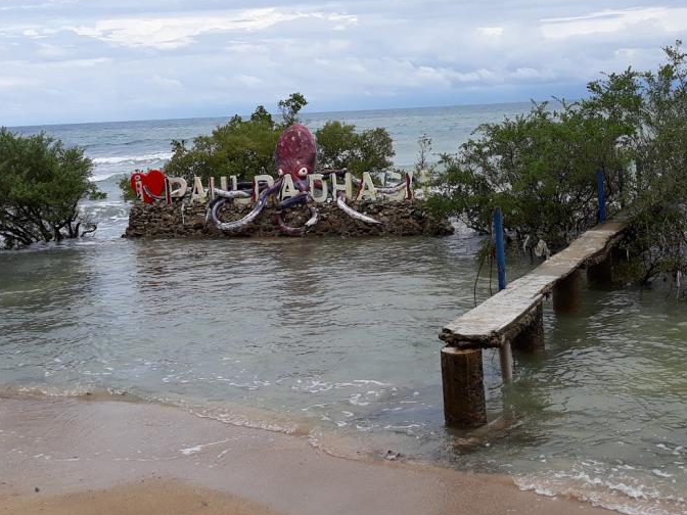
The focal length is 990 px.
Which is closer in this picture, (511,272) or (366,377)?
(366,377)

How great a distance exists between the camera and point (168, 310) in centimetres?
1483

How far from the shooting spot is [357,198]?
24.0 metres

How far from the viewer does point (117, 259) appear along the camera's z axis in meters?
21.7

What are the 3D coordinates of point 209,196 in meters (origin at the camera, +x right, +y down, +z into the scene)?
(-3.45, -1.56, 25.56)

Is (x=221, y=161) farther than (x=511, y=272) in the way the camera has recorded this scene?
Yes

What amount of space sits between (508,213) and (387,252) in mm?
3715

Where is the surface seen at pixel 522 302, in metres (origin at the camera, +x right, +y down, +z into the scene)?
(1.81, 0.46, 9.85)

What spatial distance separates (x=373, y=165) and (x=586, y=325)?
52.8ft

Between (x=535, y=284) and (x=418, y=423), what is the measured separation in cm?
308

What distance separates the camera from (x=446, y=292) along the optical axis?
579 inches

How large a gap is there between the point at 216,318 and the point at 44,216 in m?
13.1

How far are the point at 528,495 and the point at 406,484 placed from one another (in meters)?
0.89

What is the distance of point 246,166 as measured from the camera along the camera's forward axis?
2719cm

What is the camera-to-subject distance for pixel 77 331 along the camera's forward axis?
13.6 m

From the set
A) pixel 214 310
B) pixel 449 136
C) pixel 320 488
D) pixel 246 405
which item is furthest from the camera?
pixel 449 136

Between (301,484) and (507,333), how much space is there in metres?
2.56

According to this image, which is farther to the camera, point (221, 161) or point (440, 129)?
point (440, 129)

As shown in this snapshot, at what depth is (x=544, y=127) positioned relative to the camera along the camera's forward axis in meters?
16.4

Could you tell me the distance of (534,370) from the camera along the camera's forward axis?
1021 cm

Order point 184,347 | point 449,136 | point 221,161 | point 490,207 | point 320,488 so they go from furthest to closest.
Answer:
point 449,136 > point 221,161 > point 490,207 > point 184,347 > point 320,488

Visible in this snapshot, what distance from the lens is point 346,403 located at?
368 inches

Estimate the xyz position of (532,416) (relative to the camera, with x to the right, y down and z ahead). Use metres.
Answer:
(1.66, 1.40, 8.61)
